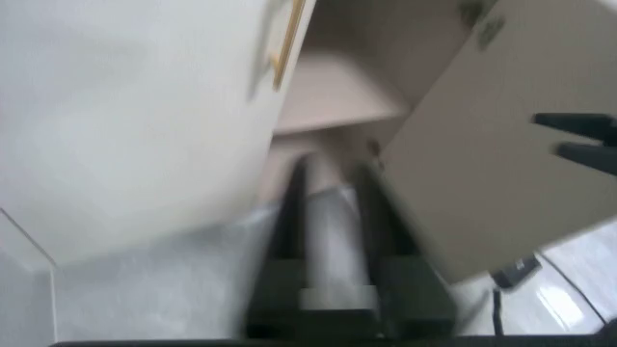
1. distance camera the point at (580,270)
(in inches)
around 47.7 inches
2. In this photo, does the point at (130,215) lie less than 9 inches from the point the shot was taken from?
no
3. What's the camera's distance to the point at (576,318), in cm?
around 108.9 centimeters
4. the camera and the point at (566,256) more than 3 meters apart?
no
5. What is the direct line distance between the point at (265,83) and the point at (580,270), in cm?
around 145.4 centimeters
